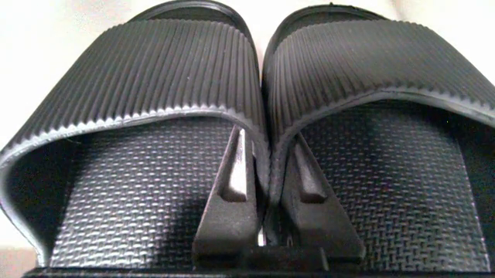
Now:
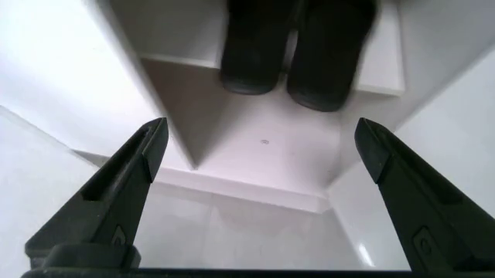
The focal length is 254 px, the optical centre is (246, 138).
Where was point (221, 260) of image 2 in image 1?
out of view
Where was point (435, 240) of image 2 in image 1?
on the gripper
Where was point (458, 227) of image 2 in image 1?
on the gripper
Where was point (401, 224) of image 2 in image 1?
on the gripper
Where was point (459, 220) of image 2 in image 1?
on the gripper
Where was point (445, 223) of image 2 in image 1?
on the gripper
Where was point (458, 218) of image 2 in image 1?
on the gripper
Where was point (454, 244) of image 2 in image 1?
on the gripper
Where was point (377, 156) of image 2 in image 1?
on the gripper
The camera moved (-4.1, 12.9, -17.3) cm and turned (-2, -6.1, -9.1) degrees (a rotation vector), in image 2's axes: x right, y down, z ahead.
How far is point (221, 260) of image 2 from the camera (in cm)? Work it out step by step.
Match in image 1: out of view, so can't triangulate
Estimated depth ≈ 49.1 cm
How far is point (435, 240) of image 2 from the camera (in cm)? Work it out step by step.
Match in image 1: it moves with the camera, so can't triangulate
Estimated depth ≈ 7.5 cm
